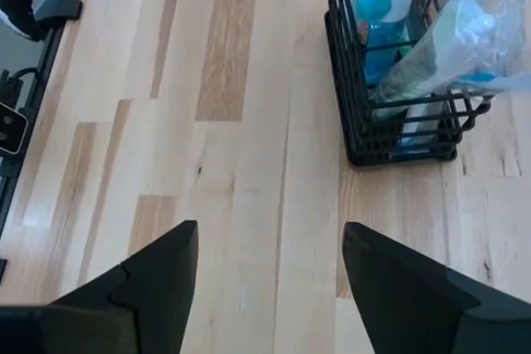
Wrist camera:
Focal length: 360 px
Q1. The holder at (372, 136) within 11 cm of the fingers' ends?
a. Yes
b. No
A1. b. No

